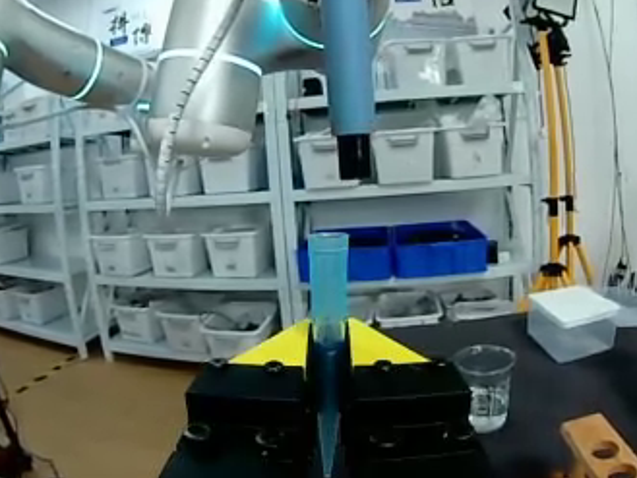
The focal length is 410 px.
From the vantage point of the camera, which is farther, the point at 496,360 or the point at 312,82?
the point at 312,82

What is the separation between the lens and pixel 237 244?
1.95m

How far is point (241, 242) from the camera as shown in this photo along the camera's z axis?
1.95 m

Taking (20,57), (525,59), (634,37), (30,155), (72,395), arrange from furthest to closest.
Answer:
1. (30,155)
2. (634,37)
3. (72,395)
4. (525,59)
5. (20,57)

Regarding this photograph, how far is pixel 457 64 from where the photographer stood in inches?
65.97

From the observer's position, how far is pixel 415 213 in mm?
2303

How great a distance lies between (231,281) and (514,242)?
1.51m

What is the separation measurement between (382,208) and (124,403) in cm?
175.2

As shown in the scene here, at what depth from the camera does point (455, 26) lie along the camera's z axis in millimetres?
2062

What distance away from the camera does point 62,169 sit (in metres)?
2.18

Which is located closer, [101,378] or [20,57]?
[20,57]

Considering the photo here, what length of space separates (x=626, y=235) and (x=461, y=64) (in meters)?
1.67

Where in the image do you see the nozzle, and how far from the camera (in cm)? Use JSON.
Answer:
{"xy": [343, 14], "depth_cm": 8.4}

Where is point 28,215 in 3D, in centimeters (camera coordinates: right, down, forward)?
(-231.5, -8.8, 266.0)

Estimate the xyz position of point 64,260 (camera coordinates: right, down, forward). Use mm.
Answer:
(-1488, 179, 2076)

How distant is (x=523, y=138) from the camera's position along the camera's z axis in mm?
1993

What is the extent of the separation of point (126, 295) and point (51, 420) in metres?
1.06

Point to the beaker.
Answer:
(486,386)

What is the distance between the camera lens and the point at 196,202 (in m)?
1.93
